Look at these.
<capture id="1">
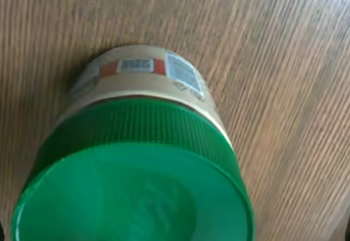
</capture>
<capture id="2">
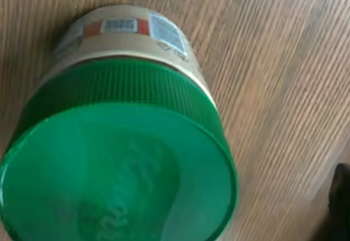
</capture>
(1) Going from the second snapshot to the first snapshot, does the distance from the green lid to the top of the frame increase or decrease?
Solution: Increase
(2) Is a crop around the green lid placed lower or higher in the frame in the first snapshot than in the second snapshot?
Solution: Lower
